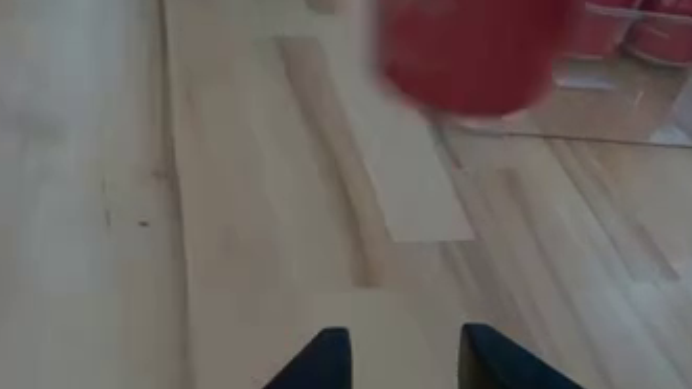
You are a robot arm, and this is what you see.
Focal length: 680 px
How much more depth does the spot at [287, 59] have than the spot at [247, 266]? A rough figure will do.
Estimated 0.13 meters.
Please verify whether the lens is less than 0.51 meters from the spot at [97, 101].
Yes.
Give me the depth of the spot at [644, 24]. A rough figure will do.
0.45 meters, roughly.
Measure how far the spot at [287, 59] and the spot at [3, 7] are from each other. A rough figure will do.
Best guess: 0.17 meters.
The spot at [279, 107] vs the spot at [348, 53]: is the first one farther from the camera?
No.
